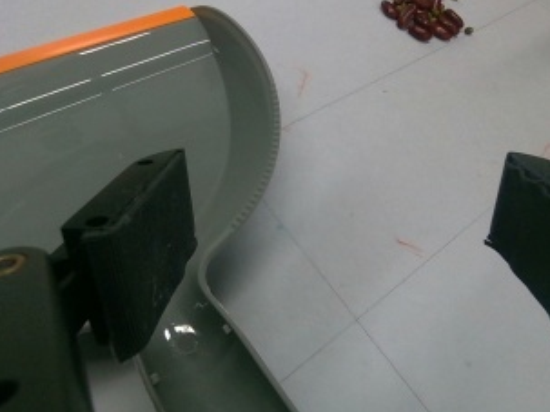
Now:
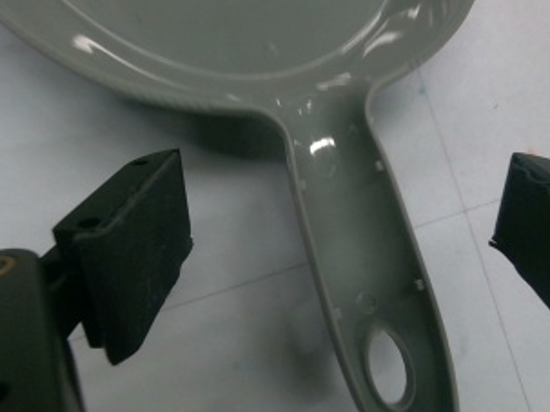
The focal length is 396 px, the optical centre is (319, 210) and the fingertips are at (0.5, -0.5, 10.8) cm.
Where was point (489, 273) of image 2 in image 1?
[401, 371]
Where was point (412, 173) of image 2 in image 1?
[294, 303]
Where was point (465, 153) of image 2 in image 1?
[338, 265]
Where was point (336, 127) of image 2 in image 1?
[185, 307]
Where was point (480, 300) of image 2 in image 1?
[403, 404]
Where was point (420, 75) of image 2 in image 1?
[273, 213]
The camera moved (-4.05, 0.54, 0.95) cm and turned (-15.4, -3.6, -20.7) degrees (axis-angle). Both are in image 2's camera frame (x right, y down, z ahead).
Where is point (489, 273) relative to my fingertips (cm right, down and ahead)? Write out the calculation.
In image 1: (401, 371)
Lens distortion: small
Corrected for the turn = (401, 371) rotated by (15.4, 3.6, 20.7) degrees = (379, 281)
Parallax in x = 379 - 489 = -110 px
Pixels from centre = 379 - 319 = 60 px
Depth = (focal length × move right - pixels from centre × move ahead) / parallax = (396 × (-4.05) - 60 × 0.95) / (-110) = (-1603.8 - 57) / (-110) = -1660.8 / (-110) = 15.1 cm
Right of the camera = (x - centre x) × depth / focal length = (489 - 319) × 15.1 / 396 = 6.5 cm
Down from the camera = (y - centre y) × depth / focal length = (273 - 210) × 15.1 / 396 = 2.4 cm
Offset = (right, down, depth) - fingertips = (6.5, 2.4, 15.1) - (0.5, -0.5, 10.8) = (6.0, 2.9, 4.3) cm
Is that point where the fingertips would close? no
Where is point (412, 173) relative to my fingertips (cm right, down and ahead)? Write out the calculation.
In image 1: (294, 303)
Lens distortion: small
Corrected for the turn = (294, 303) rotated by (15.4, 3.6, 20.7) degrees = (307, 187)
Parallax in x = 307 - 412 = -105 px
Pixels from centre = 307 - 319 = -12 px
Depth = (focal length × move right - pixels from centre × move ahead) / parallax = (396 × (-4.05) - (-12) × 0.95) / (-105) = (-1603.8 - (-11.4)) / (-105) = -1592.4 / (-105) = 15.2 cm
Right of the camera = (x - centre x) × depth / focal length = (412 - 319) × 15.2 / 396 = 3.6 cm
Down from the camera = (y - centre y) × depth / focal length = (173 - 210) × 15.2 / 396 = -1.4 cm
Offset = (right, down, depth) - fingertips = (3.6, -1.4, 15.2) - (0.5, -0.5, 10.8) = (3.1, -0.9, 4.4) cm
Is that point where the fingertips would close? no
